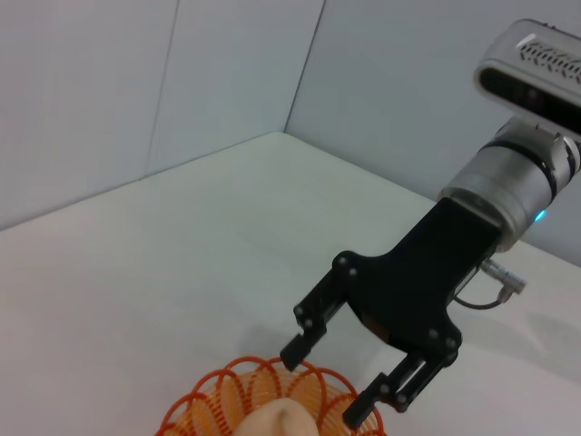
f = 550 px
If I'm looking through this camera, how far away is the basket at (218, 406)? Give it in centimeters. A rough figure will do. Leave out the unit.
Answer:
36
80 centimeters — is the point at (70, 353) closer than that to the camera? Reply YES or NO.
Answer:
YES
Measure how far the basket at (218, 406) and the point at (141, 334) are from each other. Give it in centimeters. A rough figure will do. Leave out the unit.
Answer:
12
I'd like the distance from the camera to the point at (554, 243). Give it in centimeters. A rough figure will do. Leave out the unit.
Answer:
91
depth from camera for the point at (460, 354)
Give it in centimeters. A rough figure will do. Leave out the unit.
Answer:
58
